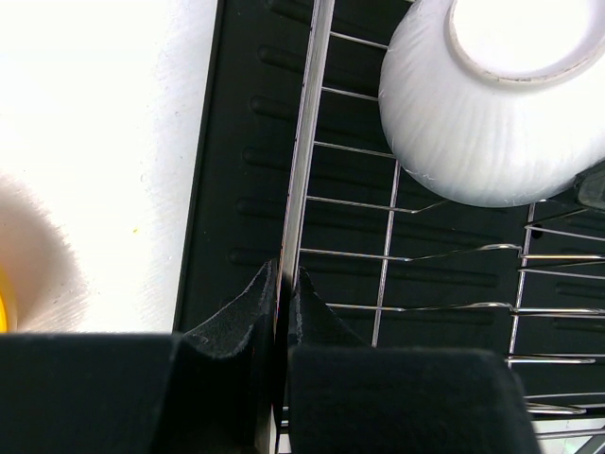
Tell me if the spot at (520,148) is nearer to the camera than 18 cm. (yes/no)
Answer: yes
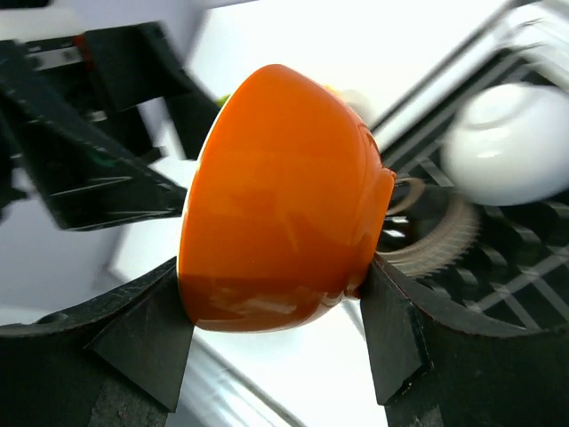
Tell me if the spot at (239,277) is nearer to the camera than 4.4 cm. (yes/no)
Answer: no
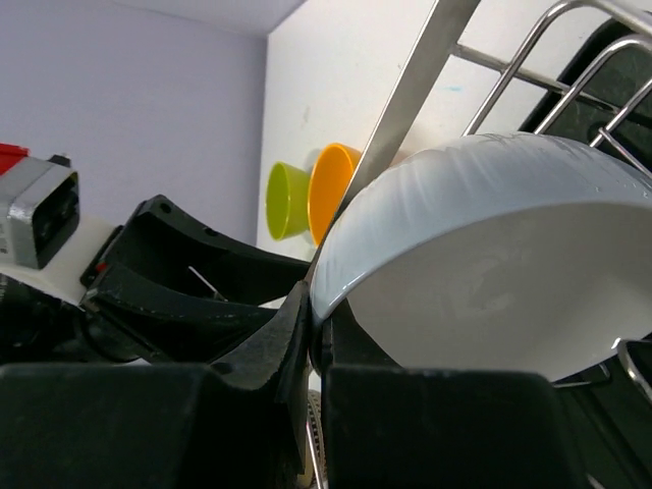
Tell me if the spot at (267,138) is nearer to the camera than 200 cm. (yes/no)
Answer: yes
